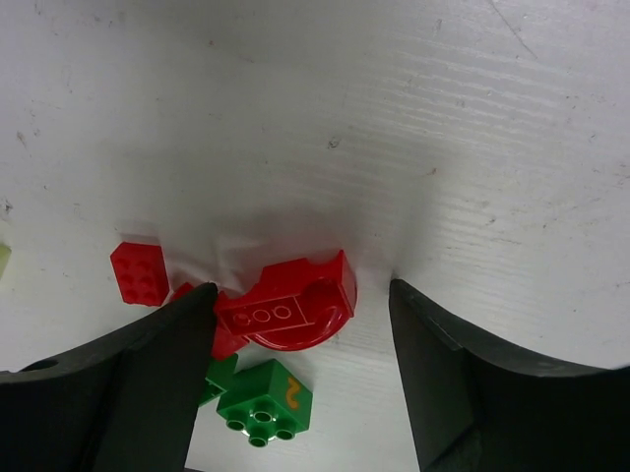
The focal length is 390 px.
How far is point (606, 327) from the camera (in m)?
0.153
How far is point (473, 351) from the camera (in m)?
0.078
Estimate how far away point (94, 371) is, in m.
0.068
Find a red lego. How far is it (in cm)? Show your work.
Pixel: (136, 263)
Edge pixels: (134, 243), (146, 305)
Apparent span = √((146 - 134)² + (305 - 243)²) = 63 px
True span ≈ 2.5 cm
Depth = focal length × true span / apparent span = 390 × 2.5 / 63 = 15.5 cm
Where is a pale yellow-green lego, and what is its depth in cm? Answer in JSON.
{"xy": [5, 253], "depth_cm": 15.6}
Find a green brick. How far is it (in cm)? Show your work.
Pixel: (268, 403)
Edge pixels: (244, 431), (294, 377)
Apparent span = √((294 - 244)² + (431 - 377)²) = 74 px
True span ≈ 3.4 cm
Depth = focal length × true span / apparent span = 390 × 3.4 / 74 = 17.9 cm
